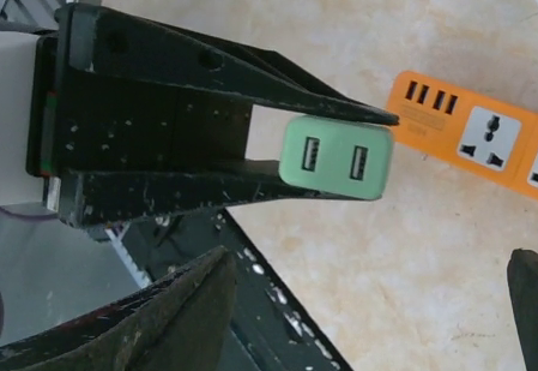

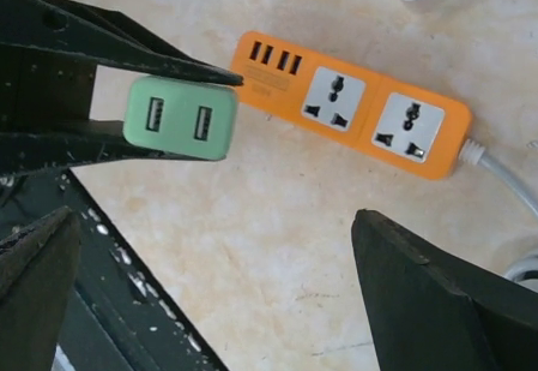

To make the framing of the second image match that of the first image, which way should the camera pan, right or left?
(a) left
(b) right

a

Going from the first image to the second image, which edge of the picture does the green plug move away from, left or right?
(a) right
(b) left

a

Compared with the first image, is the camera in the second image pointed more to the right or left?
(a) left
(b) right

b

